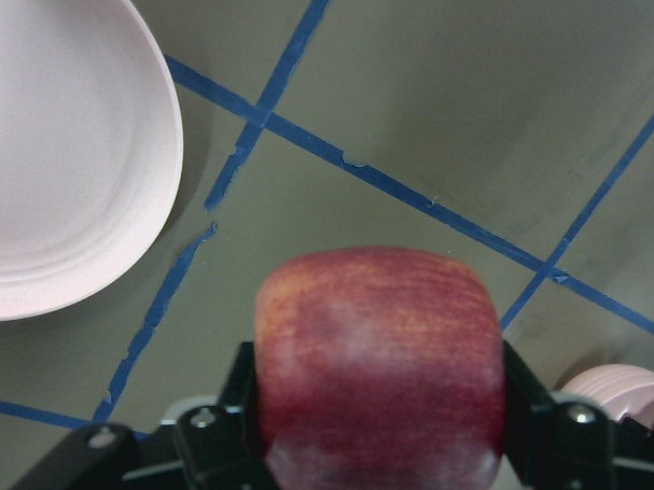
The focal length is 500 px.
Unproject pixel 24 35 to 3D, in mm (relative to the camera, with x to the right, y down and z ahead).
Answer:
(-141, -98, 235)

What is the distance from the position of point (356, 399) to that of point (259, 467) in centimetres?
4.2

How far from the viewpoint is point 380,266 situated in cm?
13.9

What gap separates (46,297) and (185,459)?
217 millimetres

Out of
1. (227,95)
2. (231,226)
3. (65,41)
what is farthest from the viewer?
(231,226)

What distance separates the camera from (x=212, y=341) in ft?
1.10

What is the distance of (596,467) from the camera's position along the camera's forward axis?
8.6 cm

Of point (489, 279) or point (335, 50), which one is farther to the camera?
point (489, 279)

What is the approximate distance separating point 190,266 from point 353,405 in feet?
0.69

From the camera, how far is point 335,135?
0.29m

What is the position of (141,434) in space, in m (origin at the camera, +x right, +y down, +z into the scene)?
(-0.130, 0.133, 0.355)

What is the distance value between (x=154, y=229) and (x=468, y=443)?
199mm

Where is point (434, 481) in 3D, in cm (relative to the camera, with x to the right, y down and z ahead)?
(2.6, 5.8, 12.3)

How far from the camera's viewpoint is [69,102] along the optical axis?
252mm

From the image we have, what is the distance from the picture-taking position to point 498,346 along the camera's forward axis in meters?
0.13

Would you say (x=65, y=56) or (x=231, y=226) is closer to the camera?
(x=65, y=56)

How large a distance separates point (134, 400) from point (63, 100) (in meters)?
0.20

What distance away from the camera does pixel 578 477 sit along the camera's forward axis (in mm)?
81

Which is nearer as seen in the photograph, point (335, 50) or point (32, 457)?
point (335, 50)

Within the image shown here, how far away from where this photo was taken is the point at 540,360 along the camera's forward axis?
0.42m

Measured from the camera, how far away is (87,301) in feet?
1.00

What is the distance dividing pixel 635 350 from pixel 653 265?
8.9 cm

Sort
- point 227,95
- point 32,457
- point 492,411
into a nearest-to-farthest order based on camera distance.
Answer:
point 492,411
point 227,95
point 32,457
